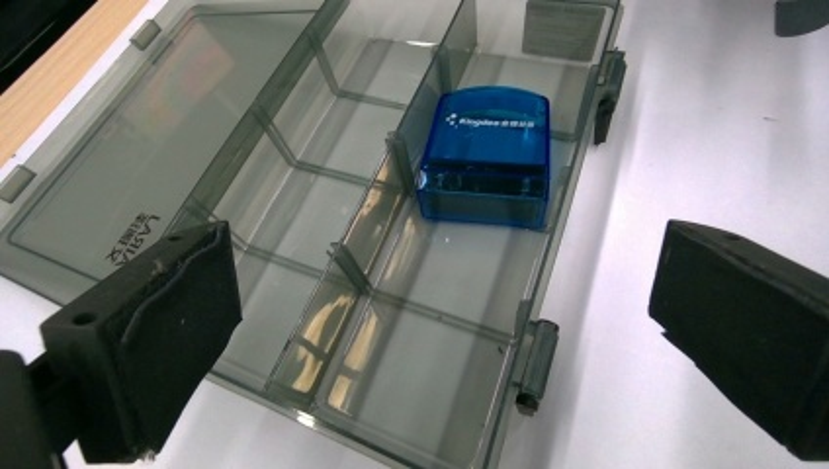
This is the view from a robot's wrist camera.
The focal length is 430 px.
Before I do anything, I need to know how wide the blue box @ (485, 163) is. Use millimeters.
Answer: 48 mm
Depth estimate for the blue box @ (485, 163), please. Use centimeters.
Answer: 16.6 cm
